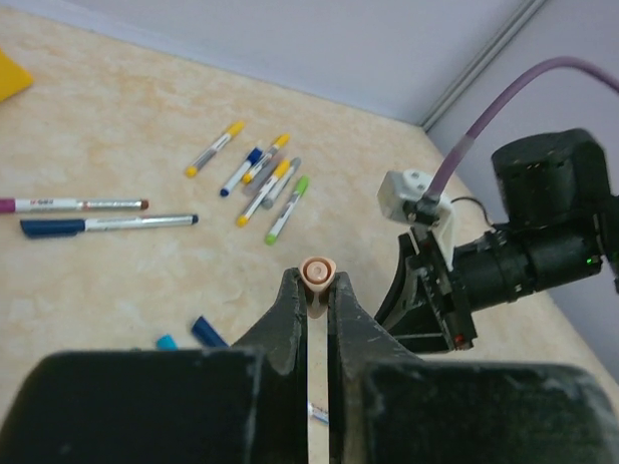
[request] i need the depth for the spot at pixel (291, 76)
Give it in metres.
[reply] The spot at pixel (291, 76) sits about 0.716 m away.
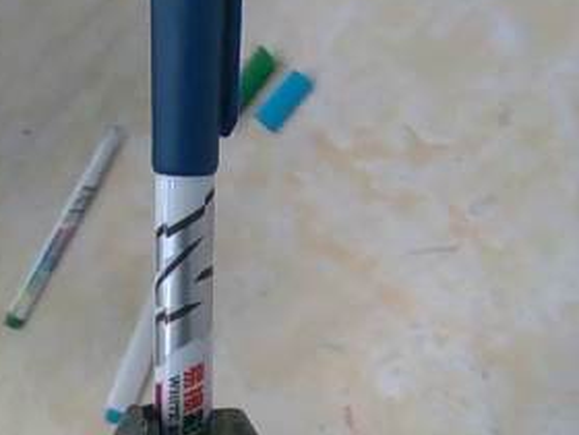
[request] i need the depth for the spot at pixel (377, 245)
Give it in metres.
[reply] The spot at pixel (377, 245) sits about 0.346 m away.
